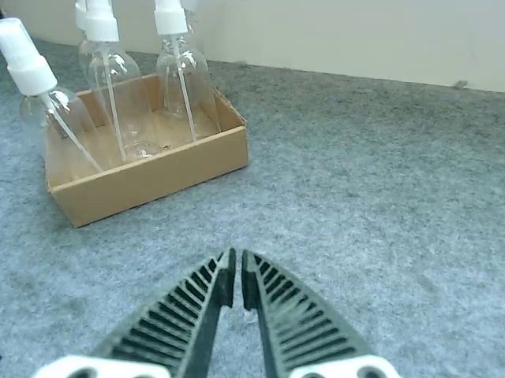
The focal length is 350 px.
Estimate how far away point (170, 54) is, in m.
0.277
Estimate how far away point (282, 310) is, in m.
0.093
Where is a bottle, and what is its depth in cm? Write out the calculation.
Position in the image: (114, 79)
Endpoints: (90, 88), (139, 71)
Apparent size = √((139 − 90)² + (88 − 71)²) = 52 px
Actual size ≈ 4.2 cm
Depth = focal length × actual size / apparent size = 350 × 4.2 / 52 = 28.3 cm
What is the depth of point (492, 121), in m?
0.339
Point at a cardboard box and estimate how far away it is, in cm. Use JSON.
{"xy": [99, 196], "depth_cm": 26.5}
